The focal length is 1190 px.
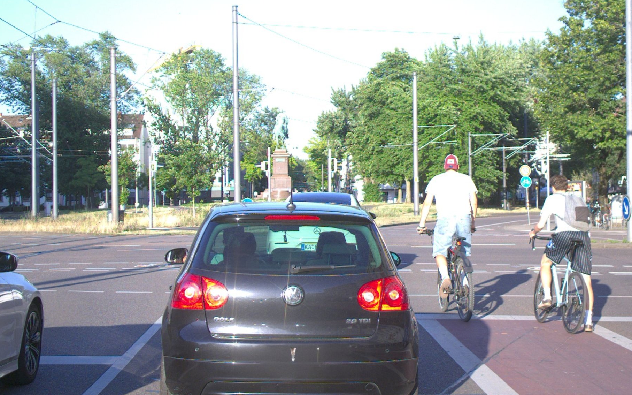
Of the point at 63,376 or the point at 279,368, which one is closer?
the point at 279,368

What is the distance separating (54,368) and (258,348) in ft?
11.6

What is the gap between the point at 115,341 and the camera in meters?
12.1

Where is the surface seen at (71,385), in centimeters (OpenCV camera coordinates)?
(-192, 146, 937)

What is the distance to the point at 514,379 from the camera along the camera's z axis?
9.86 m

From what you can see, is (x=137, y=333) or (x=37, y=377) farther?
(x=137, y=333)

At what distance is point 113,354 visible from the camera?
11107 mm

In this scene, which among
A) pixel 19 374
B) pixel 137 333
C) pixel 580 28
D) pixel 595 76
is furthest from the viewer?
pixel 580 28

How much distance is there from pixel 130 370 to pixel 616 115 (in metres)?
62.1

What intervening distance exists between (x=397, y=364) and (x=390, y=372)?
9 cm

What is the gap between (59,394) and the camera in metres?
8.99

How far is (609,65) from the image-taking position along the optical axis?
6090 cm

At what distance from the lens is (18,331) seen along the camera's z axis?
28.5ft

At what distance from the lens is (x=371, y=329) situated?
7.33 m

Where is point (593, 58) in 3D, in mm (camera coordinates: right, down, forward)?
(14027, -7010, 60438)

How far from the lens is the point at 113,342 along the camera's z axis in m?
12.0

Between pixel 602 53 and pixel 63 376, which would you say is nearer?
pixel 63 376

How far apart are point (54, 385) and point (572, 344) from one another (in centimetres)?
562

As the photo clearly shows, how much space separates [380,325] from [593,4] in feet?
185

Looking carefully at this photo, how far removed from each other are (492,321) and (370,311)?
7434 mm

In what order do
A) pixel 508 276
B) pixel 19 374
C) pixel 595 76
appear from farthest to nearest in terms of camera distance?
pixel 595 76 > pixel 508 276 > pixel 19 374

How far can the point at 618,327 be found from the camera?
14004mm

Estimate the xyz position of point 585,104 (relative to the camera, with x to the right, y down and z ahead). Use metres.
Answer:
(14.06, -4.85, 62.39)
